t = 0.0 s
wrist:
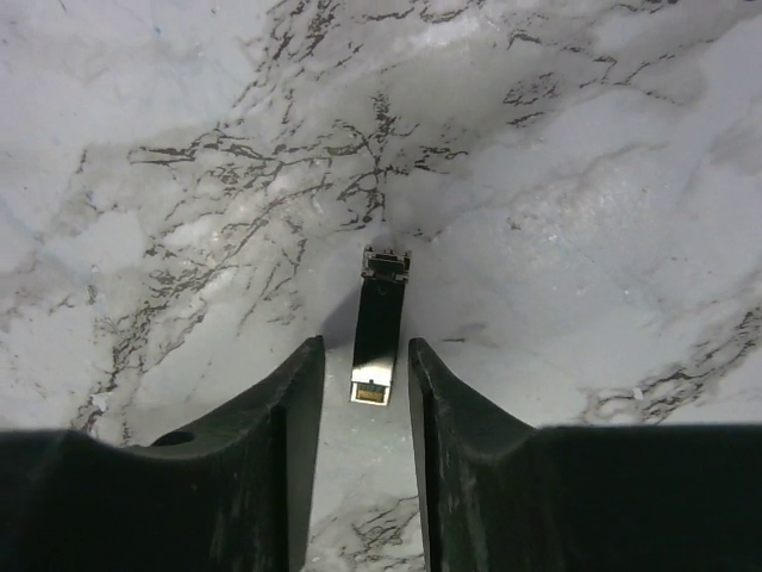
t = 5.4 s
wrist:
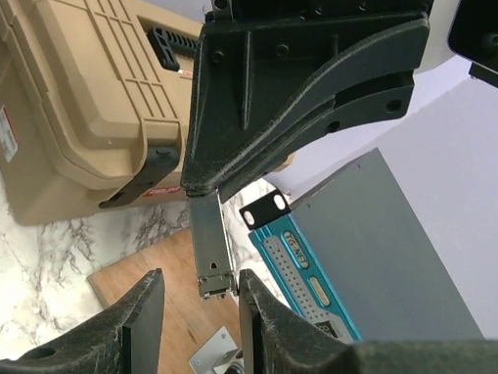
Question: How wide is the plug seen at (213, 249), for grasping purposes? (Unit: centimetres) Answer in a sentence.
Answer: Edge to edge, the plug seen at (213, 249) spans 1.3 cm.

